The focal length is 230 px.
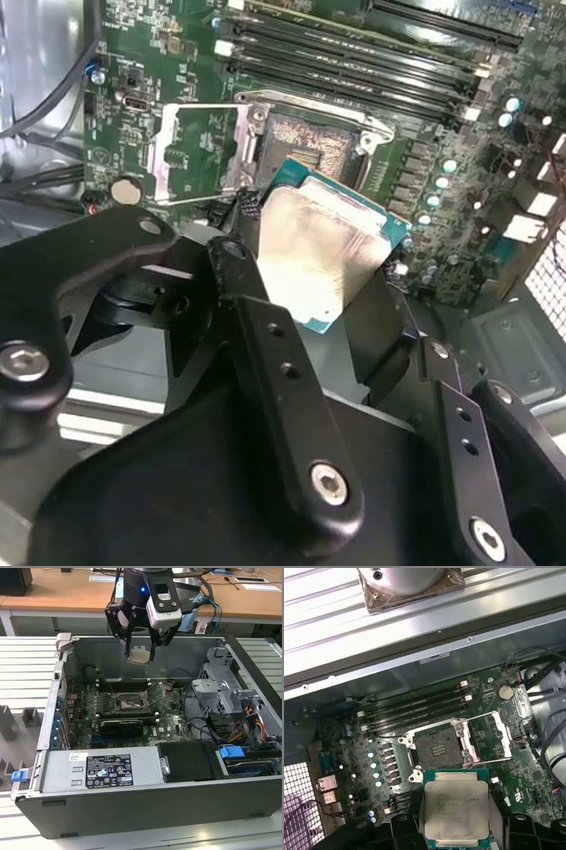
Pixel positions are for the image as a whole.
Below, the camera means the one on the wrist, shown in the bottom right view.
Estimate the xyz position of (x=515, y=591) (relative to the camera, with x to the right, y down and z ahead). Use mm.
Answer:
(142, -186, 358)

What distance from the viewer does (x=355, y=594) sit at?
0.38 metres

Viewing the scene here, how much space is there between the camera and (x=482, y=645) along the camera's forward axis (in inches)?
8.66

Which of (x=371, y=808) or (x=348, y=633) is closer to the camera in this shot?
(x=371, y=808)

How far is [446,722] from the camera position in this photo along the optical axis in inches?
12.84

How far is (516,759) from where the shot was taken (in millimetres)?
315

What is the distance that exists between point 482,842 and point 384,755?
20.1 centimetres

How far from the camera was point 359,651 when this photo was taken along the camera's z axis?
0.38m

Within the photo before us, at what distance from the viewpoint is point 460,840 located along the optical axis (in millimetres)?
152

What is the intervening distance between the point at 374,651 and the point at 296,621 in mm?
275

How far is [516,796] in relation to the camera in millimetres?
311

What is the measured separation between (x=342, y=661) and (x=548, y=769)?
0.28 meters

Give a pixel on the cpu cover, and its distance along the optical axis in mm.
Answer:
[502,734], 310 mm

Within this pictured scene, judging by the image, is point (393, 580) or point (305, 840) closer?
point (305, 840)

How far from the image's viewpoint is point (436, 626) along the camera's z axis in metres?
0.37

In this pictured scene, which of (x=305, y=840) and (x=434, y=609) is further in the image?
(x=434, y=609)

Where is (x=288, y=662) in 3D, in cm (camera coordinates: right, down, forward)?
(-21.5, -7.4, 38.3)

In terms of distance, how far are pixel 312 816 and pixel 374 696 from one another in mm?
166
